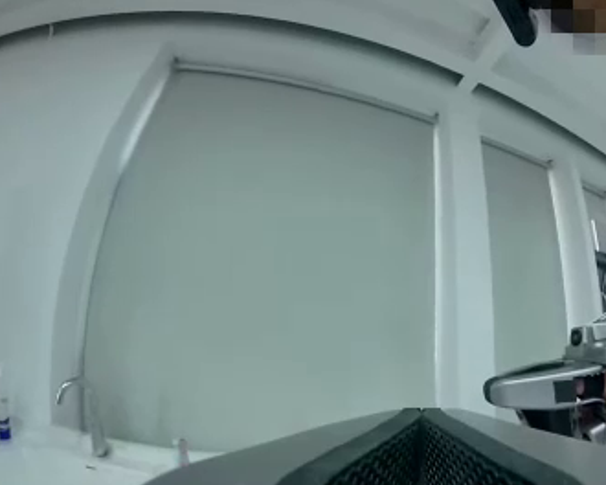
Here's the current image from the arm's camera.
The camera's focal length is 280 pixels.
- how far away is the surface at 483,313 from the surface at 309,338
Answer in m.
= 0.777
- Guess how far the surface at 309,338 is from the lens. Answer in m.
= 1.130
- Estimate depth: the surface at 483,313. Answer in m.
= 1.007
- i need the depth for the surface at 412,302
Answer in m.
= 1.184
